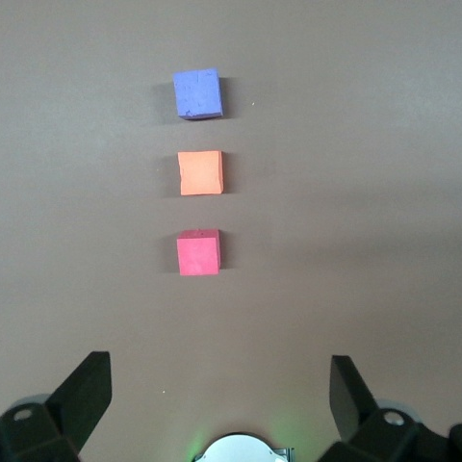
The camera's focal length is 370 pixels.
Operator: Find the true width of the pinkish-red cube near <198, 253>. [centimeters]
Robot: Approx. 6.5 cm.
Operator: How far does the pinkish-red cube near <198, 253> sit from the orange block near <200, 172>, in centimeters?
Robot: Approx. 12.2 cm.
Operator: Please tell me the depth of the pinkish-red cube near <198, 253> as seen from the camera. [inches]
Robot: Approx. 22.5 in.
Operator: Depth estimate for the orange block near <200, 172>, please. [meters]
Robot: Approx. 0.541 m.
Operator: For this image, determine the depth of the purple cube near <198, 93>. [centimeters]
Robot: Approx. 51.5 cm.
